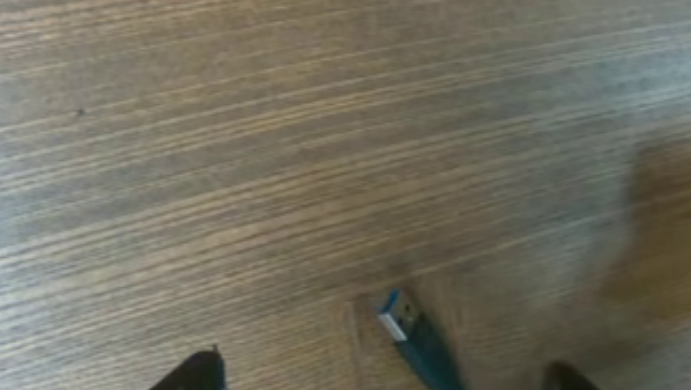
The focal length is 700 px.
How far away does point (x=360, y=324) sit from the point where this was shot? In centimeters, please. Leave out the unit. 24.1
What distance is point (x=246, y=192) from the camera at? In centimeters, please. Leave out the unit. 23.0
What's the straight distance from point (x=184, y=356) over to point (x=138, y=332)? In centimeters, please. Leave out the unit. 1.6
